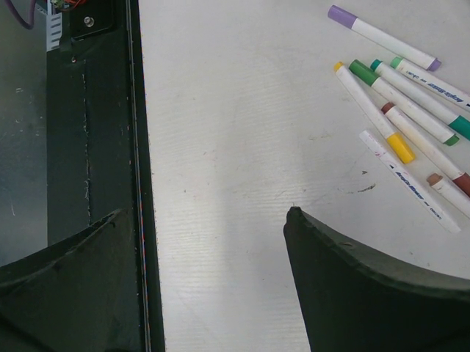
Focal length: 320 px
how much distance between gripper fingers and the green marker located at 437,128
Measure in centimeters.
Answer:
26.4
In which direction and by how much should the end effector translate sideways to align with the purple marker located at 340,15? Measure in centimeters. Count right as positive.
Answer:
14.0
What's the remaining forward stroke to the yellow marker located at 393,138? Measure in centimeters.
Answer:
14.1
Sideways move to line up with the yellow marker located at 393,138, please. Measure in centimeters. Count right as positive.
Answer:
17.8
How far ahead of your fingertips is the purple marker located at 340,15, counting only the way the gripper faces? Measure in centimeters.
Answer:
26.5
